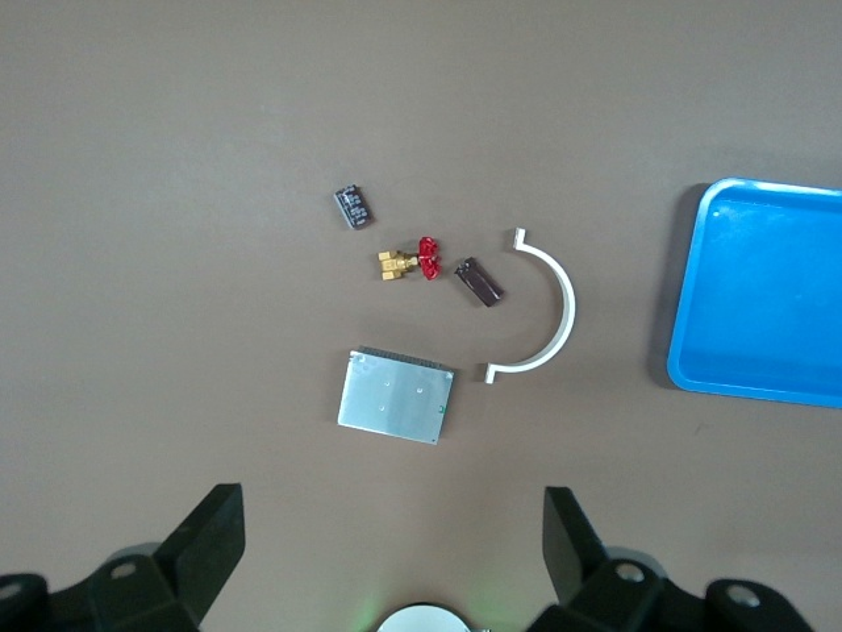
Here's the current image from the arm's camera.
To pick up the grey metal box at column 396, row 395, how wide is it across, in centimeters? 13.0 centimeters
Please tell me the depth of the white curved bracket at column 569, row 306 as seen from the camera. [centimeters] 63.4 centimeters
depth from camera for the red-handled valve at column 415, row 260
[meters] 0.626 meters
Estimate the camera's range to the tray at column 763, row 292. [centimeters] 65.1 centimeters
